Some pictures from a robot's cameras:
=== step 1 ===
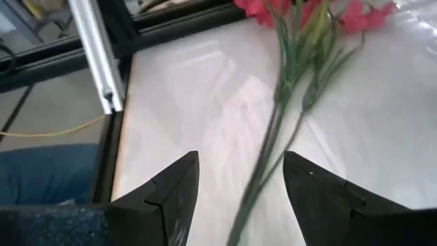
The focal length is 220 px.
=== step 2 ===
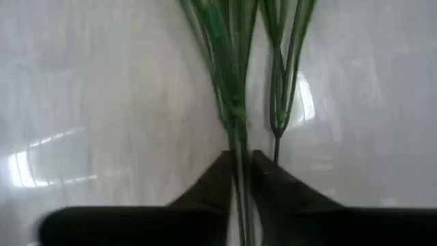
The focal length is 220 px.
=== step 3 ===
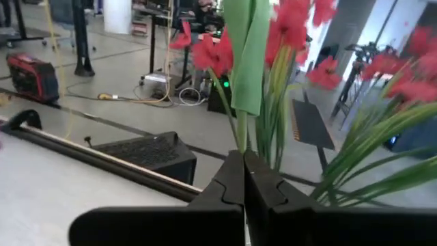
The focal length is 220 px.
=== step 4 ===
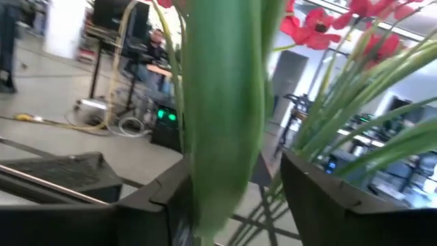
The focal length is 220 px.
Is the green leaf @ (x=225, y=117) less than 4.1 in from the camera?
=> Yes
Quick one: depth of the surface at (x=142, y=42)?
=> About 103.1 in
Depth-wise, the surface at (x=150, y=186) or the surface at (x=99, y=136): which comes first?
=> The surface at (x=150, y=186)
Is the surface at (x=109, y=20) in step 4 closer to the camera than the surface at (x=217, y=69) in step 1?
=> No
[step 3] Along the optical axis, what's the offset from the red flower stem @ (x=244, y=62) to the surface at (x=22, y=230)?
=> About 7.7 in
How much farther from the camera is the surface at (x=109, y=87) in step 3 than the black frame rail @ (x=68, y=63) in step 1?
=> 99.1 in
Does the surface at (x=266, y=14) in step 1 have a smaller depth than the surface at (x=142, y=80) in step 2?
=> No
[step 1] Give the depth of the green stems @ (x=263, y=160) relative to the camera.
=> About 6.2 in
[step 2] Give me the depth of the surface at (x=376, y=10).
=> About 3.6 in
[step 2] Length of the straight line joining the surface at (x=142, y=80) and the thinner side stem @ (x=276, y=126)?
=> About 2.4 in
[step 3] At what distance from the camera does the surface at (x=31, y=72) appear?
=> About 80.7 in
